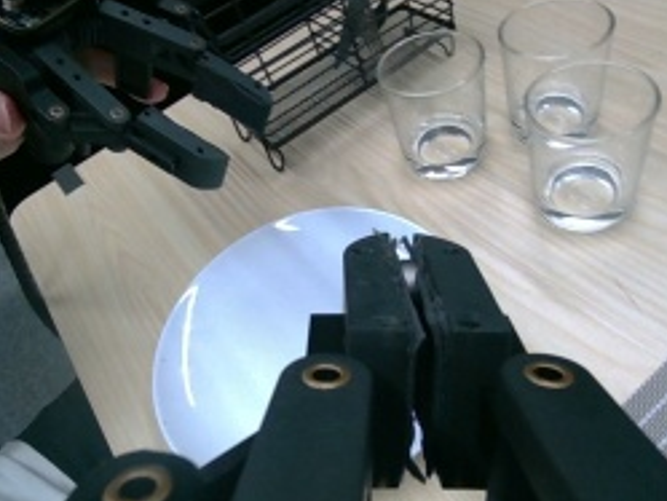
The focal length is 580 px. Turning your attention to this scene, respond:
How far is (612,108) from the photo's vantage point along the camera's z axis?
1.191 ft

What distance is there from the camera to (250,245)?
1.377 ft

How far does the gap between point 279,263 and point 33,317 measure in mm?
1213

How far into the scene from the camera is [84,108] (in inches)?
9.30

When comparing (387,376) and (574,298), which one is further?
(574,298)

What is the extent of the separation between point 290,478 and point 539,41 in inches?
17.10

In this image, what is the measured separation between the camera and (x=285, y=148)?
0.513 meters

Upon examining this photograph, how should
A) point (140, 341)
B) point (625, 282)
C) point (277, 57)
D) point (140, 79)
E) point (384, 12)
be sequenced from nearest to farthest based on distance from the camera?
point (140, 79) < point (625, 282) < point (140, 341) < point (384, 12) < point (277, 57)

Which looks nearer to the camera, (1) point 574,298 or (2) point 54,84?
(2) point 54,84

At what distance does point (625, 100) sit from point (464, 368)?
334 mm

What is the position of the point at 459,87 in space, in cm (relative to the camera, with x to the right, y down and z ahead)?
(8.1, -10.5, 37.0)

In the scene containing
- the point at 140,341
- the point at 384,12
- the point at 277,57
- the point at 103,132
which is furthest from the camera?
the point at 277,57

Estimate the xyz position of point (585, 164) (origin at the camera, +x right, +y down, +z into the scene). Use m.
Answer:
(0.143, -0.049, 0.324)

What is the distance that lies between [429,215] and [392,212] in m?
0.028

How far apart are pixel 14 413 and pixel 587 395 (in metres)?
1.410

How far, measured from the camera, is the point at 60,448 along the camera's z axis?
44.3 centimetres

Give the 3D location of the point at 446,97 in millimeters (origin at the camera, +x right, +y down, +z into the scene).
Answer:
(73, -99, 374)

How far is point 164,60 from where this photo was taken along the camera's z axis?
0.906ft

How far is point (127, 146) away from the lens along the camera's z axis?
9.59 inches

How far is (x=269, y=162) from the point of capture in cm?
50.6

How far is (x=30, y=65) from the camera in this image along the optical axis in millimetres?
236

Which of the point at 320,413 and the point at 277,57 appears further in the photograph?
the point at 277,57

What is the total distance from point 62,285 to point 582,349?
1.293ft
